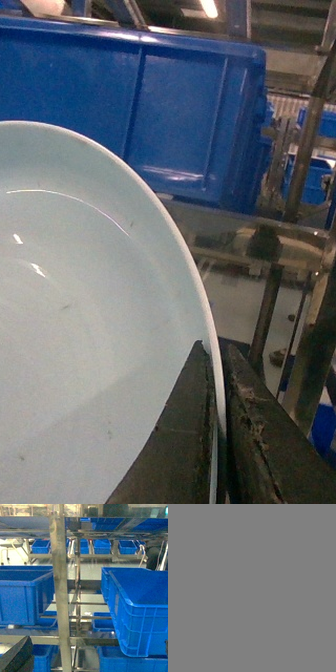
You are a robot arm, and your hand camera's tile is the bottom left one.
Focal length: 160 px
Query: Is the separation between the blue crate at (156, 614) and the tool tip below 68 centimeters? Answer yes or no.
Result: Yes
